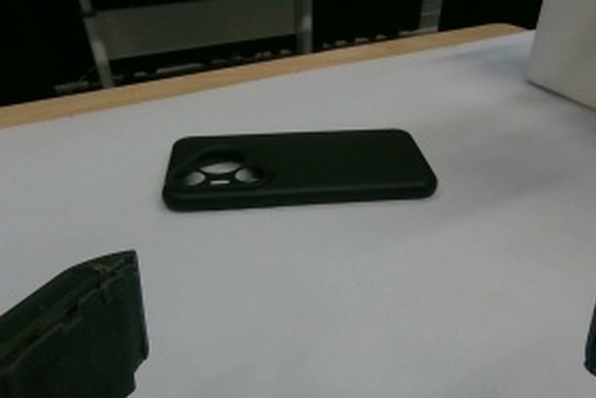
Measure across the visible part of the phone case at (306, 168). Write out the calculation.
Actual span ~ 16.2 cm
Edges: (167, 175), (427, 162)
Apparent span = sqrt((427 - 167)**2 + (175 - 162)**2) = 260 px
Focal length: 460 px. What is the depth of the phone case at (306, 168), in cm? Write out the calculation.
Depth = focal length * actual span / apparent span = 460 * 16.2 / 260 = 28.7 cm
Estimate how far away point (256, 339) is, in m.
0.199
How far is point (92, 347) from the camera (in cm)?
7.6
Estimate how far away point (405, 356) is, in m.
0.195
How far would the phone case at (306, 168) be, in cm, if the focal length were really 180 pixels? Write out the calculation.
Depth = focal length * actual span / apparent span = 180 * 16.2 / 260 = 11.2 cm
